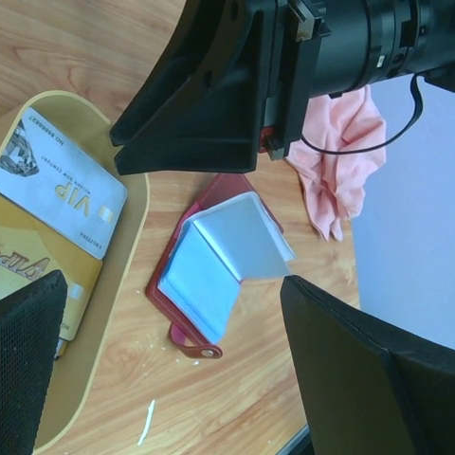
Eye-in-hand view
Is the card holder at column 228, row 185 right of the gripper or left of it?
Right

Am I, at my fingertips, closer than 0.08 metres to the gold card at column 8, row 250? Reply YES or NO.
NO

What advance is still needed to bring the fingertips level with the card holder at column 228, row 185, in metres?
0.20 metres

